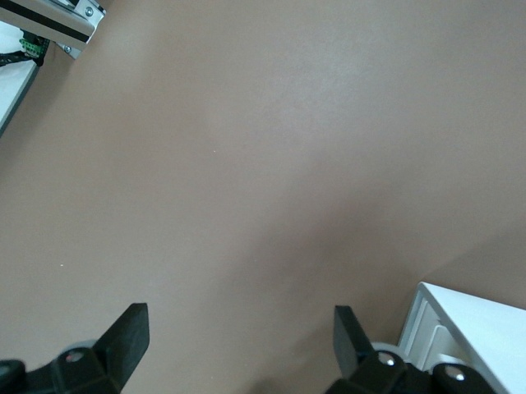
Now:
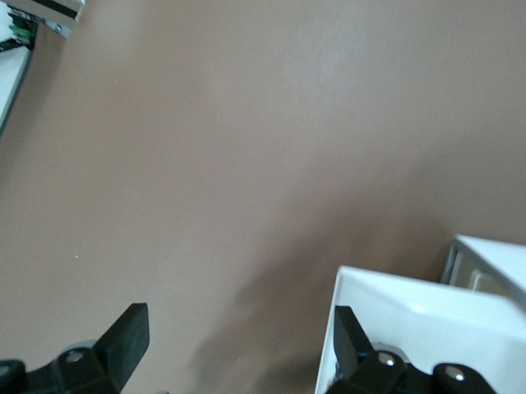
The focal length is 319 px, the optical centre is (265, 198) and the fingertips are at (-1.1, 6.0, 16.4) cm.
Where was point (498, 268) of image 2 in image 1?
[453, 322]
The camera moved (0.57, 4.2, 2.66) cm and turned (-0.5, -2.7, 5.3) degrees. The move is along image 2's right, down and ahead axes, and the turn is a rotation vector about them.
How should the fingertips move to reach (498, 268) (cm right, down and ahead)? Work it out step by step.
Match in image 1: (453, 322)
Lens distortion: small
With the camera's turn undone = (453, 322) rotated by (0.5, 2.7, -5.3) degrees = (484, 303)
Parallax in y = 303 - 268 = 35 px
Pixels from centre = 303 - 198 = 105 px
Depth = (focal length * move down - pixels from centre * move ahead) / parallax = (319 * 4.2 - 105 * 2.66) / 35 = (1339.8 - 279.3) / 35 = 1060.5 / 35 = 30.3 cm
Right of the camera ≈ 22.5 cm
Down from the camera ≈ 6.7 cm
Offset = (right, down, depth) - fingertips = (22.5, 6.7, 30.3) - (-1.1, 6.0, 16.4) = (23.6, 0.7, 13.9) cm
If I closed now, would that point be between the fingertips? no
